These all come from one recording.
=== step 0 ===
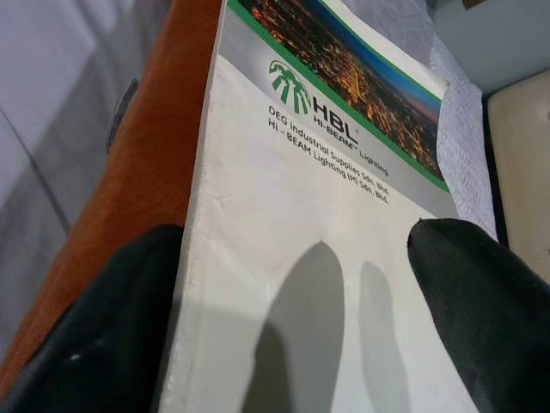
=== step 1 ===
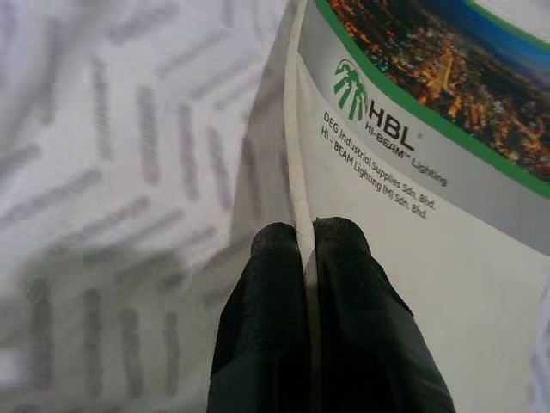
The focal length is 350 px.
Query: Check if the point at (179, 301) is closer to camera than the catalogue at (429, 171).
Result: yes
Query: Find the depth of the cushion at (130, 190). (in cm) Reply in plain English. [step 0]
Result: In camera coordinates, the cushion at (130, 190) has a depth of 12.0 centimeters.
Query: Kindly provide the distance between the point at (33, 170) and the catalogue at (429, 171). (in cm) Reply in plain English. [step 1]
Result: Straight-line distance, the point at (33, 170) to the catalogue at (429, 171): 15.4 centimeters.
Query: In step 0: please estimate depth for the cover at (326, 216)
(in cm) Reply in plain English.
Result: From the lens, the cover at (326, 216) is about 12.7 centimeters away.
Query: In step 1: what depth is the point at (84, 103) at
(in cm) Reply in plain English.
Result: The estimated depth of the point at (84, 103) from the camera is 12.3 centimeters.
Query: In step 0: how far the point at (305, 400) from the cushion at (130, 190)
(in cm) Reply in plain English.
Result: Straight-line distance, the point at (305, 400) to the cushion at (130, 190): 8.7 centimeters.
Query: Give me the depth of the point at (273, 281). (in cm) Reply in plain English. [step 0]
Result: Measured from the camera, the point at (273, 281) is 9.5 centimeters away.
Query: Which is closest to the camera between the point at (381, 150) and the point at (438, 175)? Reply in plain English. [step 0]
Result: Checking the point at (381, 150) against the point at (438, 175), the one with less depth is the point at (381, 150).
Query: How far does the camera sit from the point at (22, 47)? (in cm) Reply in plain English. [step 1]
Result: The distance between the lens and the point at (22, 47) is 11.8 centimeters.
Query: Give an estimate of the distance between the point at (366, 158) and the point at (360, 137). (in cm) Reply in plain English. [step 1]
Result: The distance of the point at (366, 158) from the point at (360, 137) is about 0.9 centimeters.
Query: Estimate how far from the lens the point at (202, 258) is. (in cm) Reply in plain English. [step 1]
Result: The point at (202, 258) sits 13.4 centimeters from the camera.
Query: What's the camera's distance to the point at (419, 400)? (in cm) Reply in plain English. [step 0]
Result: The estimated depth of the point at (419, 400) from the camera is 12.2 centimeters.
